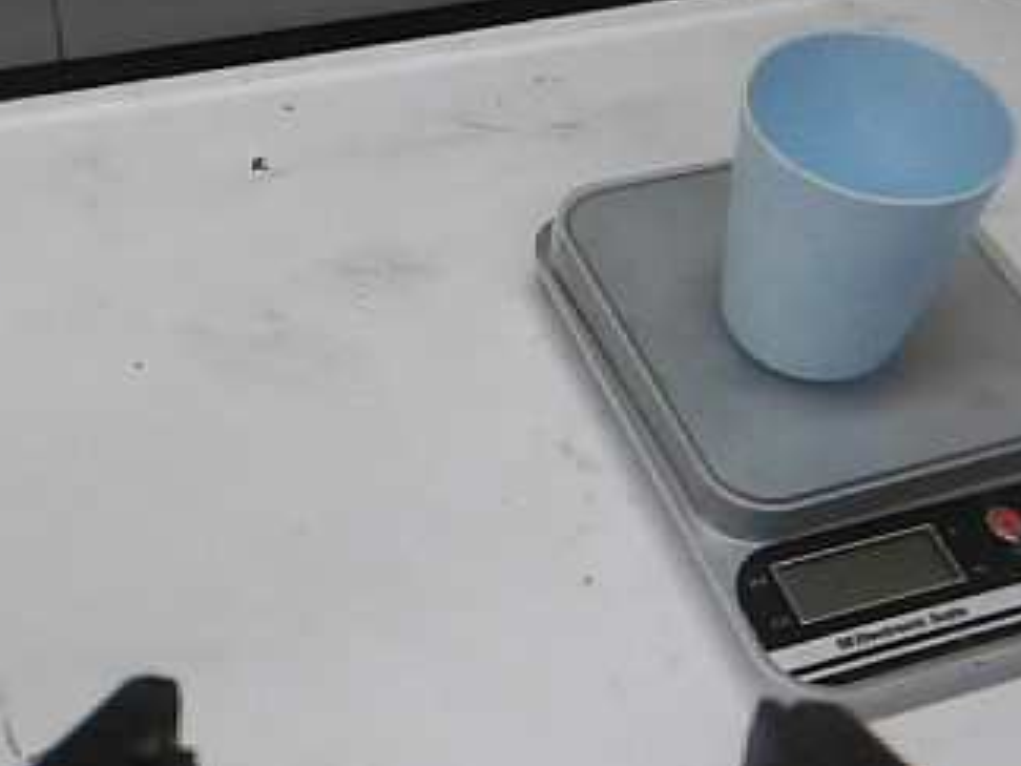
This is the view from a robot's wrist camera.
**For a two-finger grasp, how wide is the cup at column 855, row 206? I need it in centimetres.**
The estimated width of the cup at column 855, row 206 is 6.8 cm.

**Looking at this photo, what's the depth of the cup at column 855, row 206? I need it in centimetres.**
In camera coordinates, the cup at column 855, row 206 has a depth of 40.3 cm.

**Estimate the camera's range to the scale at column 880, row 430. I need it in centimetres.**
The scale at column 880, row 430 sits 46.2 cm from the camera.

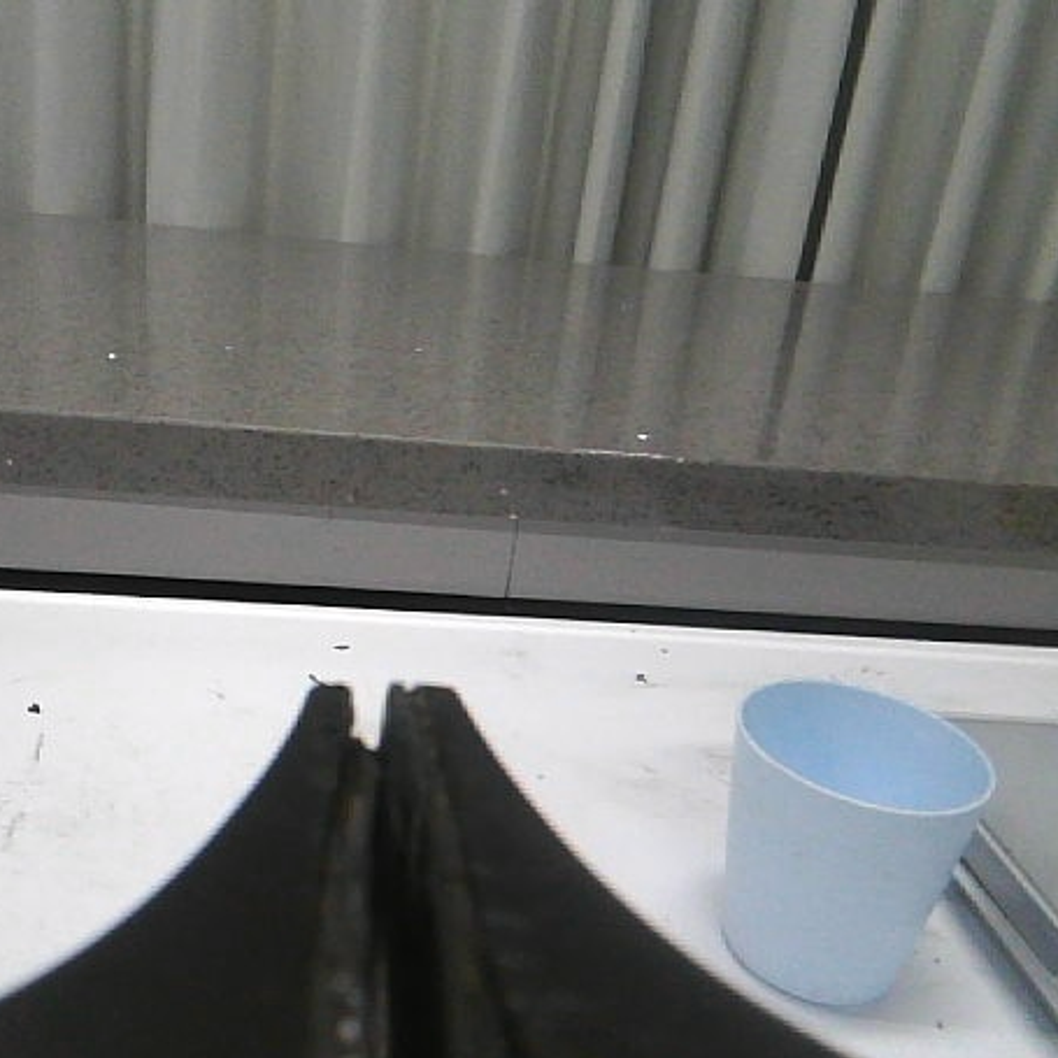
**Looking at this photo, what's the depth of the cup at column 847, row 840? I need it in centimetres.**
In camera coordinates, the cup at column 847, row 840 has a depth of 33.8 cm.

